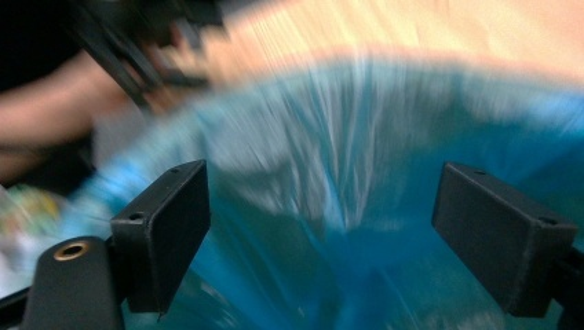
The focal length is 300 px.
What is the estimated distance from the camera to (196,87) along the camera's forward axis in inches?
11.01

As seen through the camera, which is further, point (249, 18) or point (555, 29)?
point (249, 18)

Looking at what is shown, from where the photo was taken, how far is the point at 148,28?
0.296 m

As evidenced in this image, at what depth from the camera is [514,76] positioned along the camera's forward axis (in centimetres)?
30.6

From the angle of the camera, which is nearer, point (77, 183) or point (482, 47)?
point (482, 47)

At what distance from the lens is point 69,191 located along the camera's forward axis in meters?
0.478

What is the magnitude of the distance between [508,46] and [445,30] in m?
0.068

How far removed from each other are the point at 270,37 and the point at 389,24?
0.163m

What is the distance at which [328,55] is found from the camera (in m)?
0.386

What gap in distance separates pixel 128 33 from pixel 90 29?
31 mm

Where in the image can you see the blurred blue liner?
(331, 172)

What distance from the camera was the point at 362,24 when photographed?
39.5 cm

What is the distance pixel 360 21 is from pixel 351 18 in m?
0.014

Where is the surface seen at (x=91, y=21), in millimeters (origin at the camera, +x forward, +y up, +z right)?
(258, 125, -174)

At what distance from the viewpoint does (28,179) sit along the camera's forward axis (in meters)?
0.427

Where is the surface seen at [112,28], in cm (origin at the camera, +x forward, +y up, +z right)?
(26.6, 12.3, -16.1)

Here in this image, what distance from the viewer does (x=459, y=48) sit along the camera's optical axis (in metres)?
0.338

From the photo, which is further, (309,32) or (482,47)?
(309,32)
